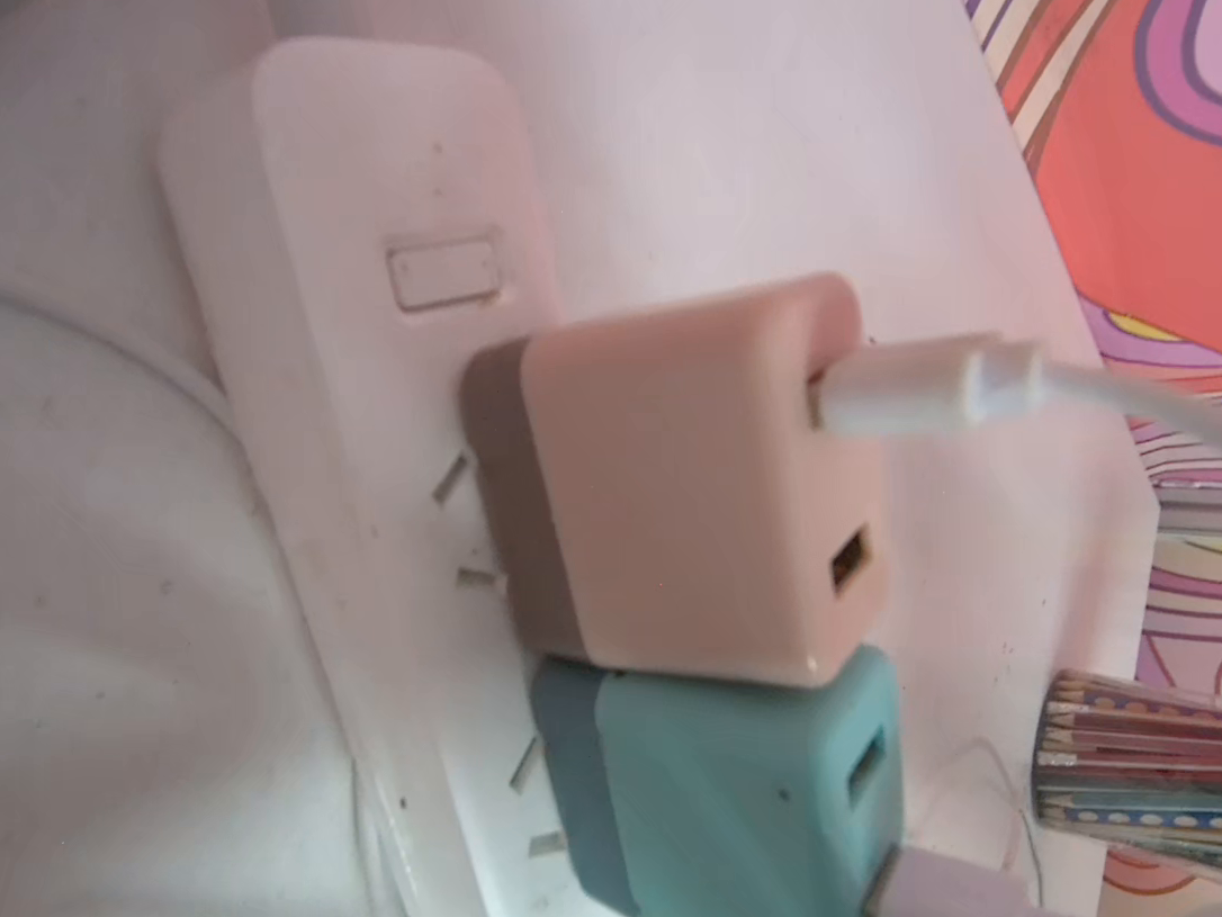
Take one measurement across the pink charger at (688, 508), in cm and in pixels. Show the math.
Actual size ≈ 4.0 cm
Edges: (649, 309), (723, 679)
Size in the image = √((723 − 649)² + (679 − 309)²) = 377 px
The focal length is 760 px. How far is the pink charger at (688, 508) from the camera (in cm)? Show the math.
Distance = focal length × actual size / size in the image = 760 × 4.0 / 377 = 8.1 cm
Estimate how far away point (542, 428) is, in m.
0.09
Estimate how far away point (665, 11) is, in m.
0.16
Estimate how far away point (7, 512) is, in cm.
8.7
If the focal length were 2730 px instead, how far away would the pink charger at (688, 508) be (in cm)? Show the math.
Distance = focal length × actual size / size in the image = 2730 × 4.0 / 377 = 29.0 cm
